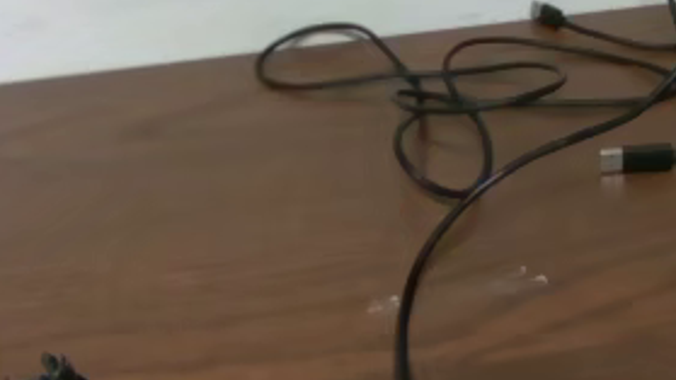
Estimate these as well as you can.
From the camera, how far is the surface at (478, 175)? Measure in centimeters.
43.5 cm

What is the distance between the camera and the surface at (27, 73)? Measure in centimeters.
63.0 cm

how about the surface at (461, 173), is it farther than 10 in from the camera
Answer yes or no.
Yes

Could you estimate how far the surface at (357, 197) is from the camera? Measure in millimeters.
438 mm

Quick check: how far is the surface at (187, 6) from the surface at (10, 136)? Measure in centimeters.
15.1 cm

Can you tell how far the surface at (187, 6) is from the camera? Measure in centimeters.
60.1 cm

